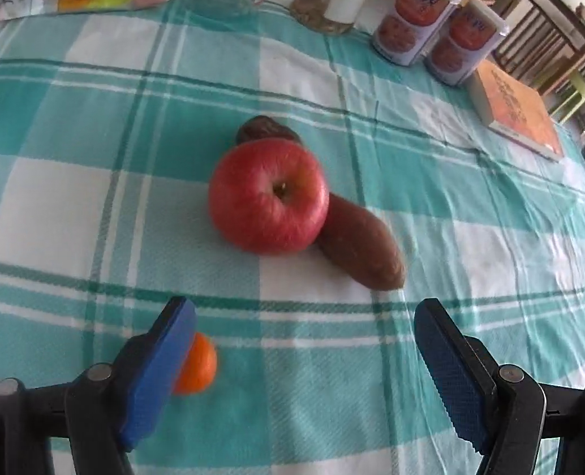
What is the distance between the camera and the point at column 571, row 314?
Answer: About 31.2 centimetres.
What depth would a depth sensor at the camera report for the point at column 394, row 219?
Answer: About 26.6 centimetres.
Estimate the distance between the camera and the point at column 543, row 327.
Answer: About 28.4 centimetres.
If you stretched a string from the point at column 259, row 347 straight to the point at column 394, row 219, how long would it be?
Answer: About 14.5 centimetres.
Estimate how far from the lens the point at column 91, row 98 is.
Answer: About 21.5 centimetres.
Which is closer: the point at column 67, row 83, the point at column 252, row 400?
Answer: The point at column 252, row 400.
